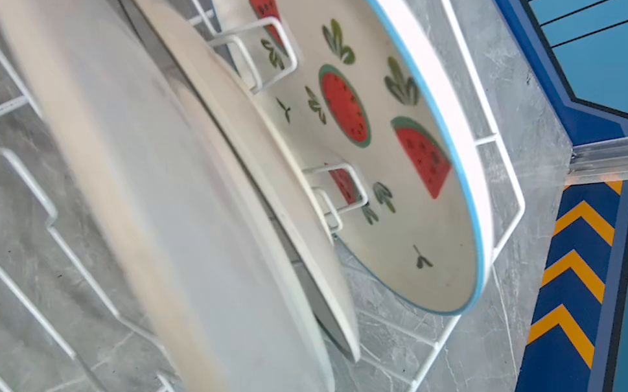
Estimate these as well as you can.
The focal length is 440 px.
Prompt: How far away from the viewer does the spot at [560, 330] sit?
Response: 0.560 m

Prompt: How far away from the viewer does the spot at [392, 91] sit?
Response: 0.140 m

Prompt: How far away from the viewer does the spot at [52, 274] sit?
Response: 0.230 m

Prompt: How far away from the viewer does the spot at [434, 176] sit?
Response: 0.145 m

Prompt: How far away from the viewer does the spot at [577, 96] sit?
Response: 0.603 m

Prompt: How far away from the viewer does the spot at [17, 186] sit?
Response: 0.225 m

